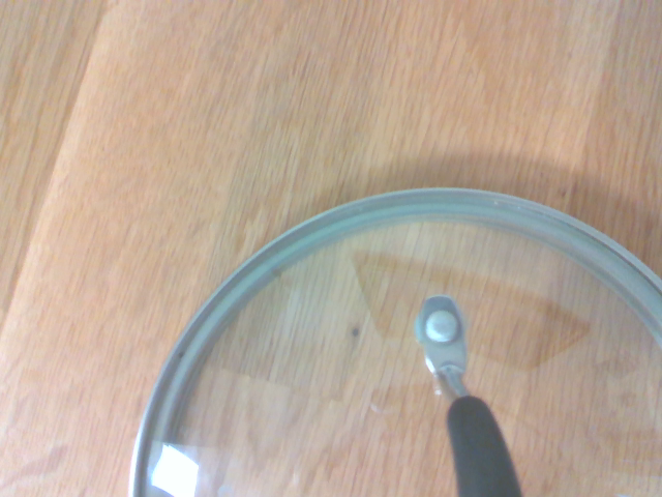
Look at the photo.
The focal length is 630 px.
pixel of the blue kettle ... not in frame
lid pixel ... (x=311, y=343)
